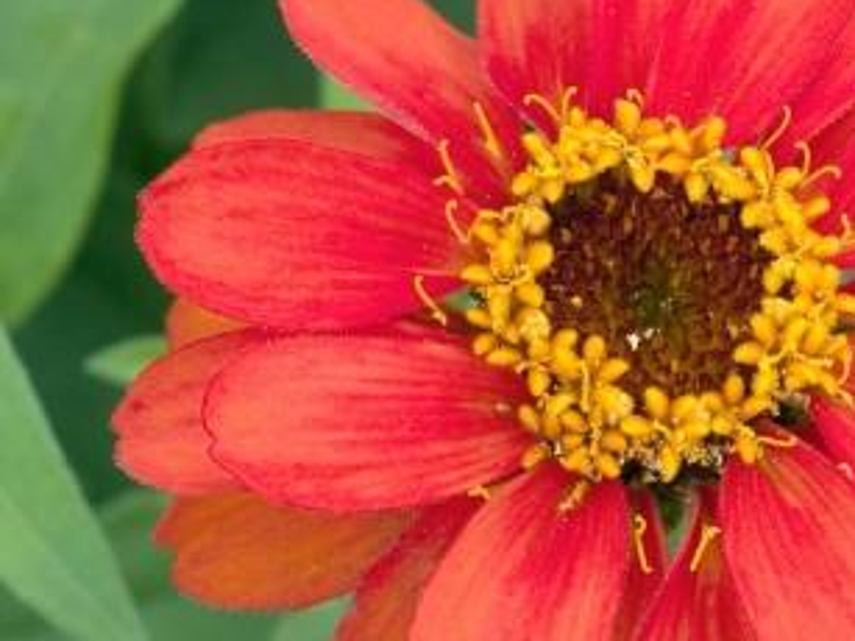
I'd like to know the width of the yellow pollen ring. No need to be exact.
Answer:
24 mm
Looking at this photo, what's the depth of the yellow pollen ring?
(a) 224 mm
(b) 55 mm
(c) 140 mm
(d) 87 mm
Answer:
(a) 224 mm
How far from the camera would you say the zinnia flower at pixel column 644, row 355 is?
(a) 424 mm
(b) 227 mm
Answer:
(b) 227 mm
